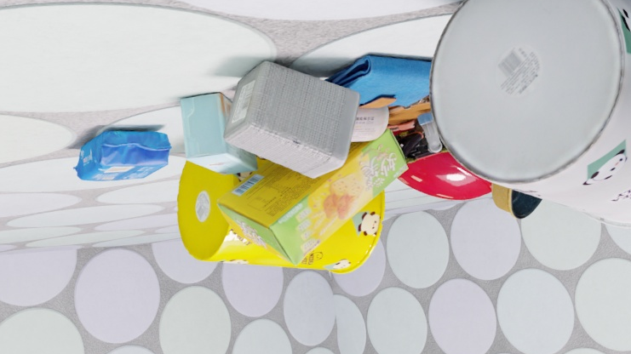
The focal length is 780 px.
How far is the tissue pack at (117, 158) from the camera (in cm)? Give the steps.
Opposite edges: (79, 155), (169, 155)
Actual span ≈ 12.3 cm
Span in the image = 169 − 79 = 90 px
Depth = focal length × actual span ÷ span in the image = 780 × 12.3 ÷ 90 = 106.6 cm
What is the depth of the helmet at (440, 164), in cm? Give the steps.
Opposite edges: (395, 129), (478, 198)
Actual span ≈ 17.3 cm
Span in the image = √((478 − 395)² + (198 − 129)²) = 108 px
Depth = focal length × actual span ÷ span in the image = 780 × 17.3 ÷ 108 = 124.9 cm
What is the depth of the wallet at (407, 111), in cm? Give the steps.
Opposite edges: (388, 117), (431, 105)
Actual span ≈ 6.0 cm
Span in the image = √((431 − 388)² + (117 − 105)²) = 45 px
Depth = focal length × actual span ÷ span in the image = 780 × 6.0 ÷ 45 = 104.0 cm
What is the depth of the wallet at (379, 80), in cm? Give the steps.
Opposite edges: (326, 80), (429, 85)
Actual span ≈ 12.1 cm
Span in the image = √((429 − 326)² + (85 − 80)²) = 103 px
Depth = focal length × actual span ÷ span in the image = 780 × 12.1 ÷ 103 = 91.6 cm
